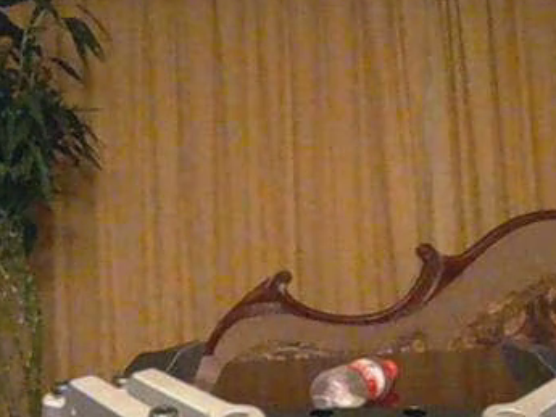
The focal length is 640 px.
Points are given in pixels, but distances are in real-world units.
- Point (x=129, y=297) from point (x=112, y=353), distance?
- 27 centimeters
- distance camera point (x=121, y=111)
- 301 centimeters
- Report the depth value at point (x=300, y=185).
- 298 centimeters
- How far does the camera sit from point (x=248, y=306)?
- 244 centimeters
